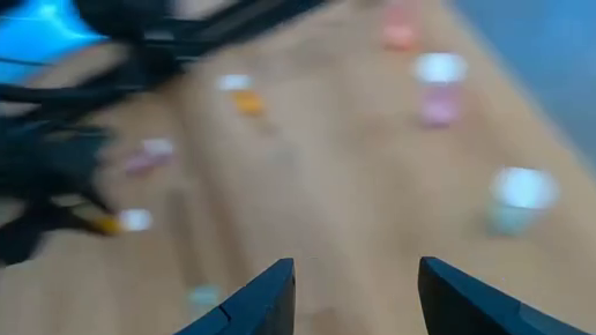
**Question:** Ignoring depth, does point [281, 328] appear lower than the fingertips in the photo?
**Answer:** Yes.

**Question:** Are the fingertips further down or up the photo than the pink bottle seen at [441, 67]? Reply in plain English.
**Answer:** In the photo, the fingertips appear further down.

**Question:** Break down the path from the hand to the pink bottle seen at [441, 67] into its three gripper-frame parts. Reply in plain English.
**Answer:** Relative to the jaws and in their own frame, the pink bottle seen at [441, 67] is 2.8 in to the right, 2.2 in up and 7.4 in forward.

